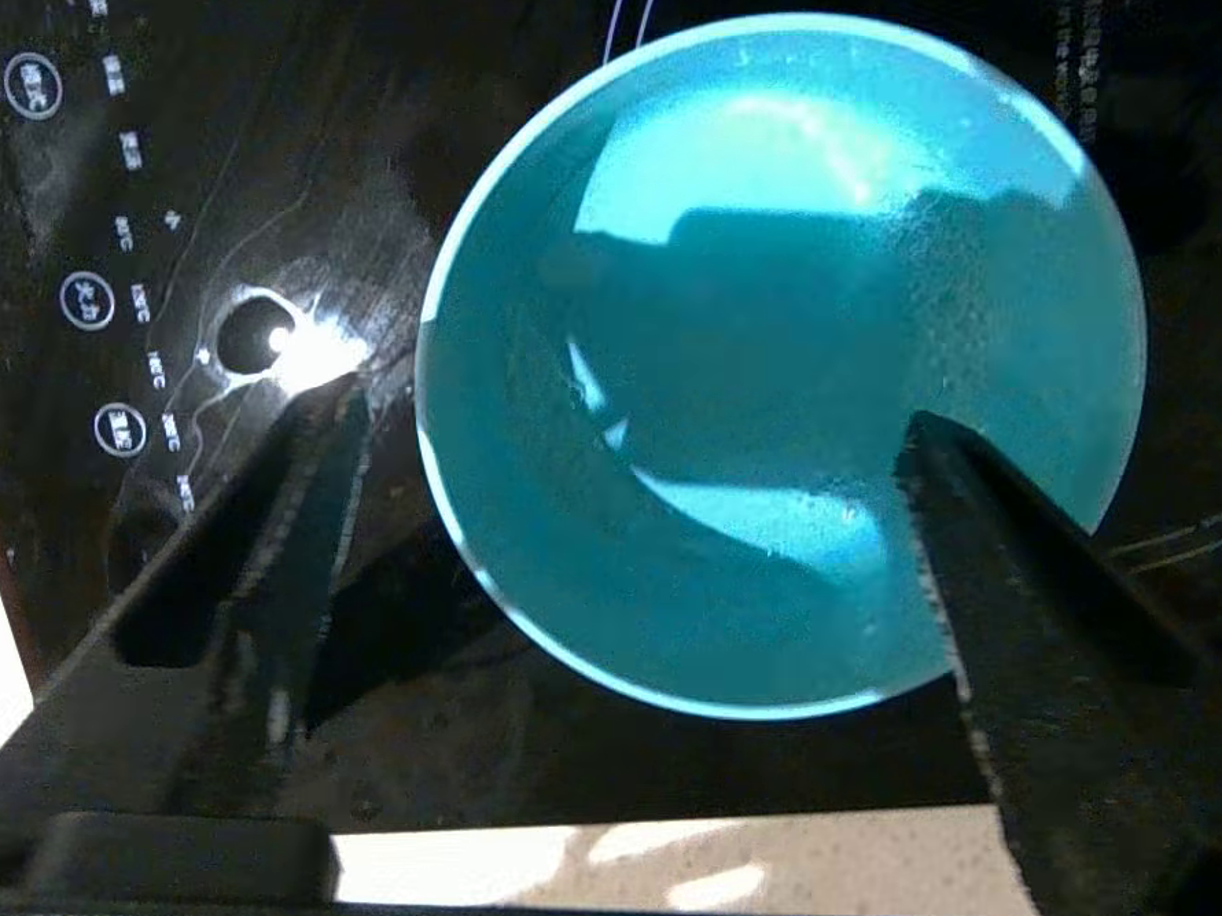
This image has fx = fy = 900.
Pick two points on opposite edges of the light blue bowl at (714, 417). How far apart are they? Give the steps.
Physical size ≈ 11.4 cm
Opposite edges: (511, 616), (1038, 103)
Apparent size = √((1038 - 511)² + (616 - 103)²) = 735 px
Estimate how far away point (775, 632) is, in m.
0.174
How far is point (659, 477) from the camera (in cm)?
19.3
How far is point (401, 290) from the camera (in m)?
0.192
